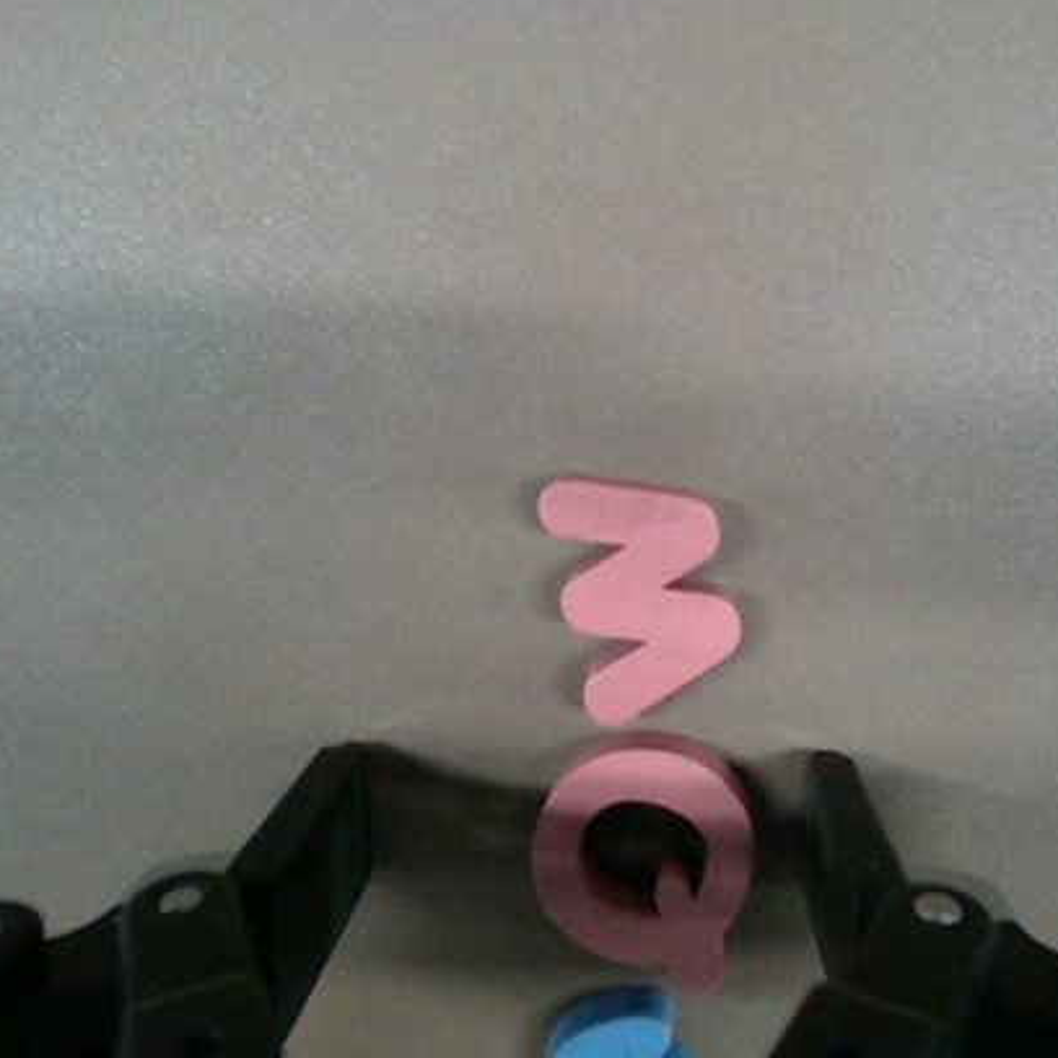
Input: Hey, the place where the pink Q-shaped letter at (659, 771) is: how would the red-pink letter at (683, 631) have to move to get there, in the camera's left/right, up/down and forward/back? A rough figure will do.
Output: 0 cm to the left, then 2 cm down, then 0 cm forward
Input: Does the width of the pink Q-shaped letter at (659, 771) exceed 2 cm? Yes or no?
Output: yes
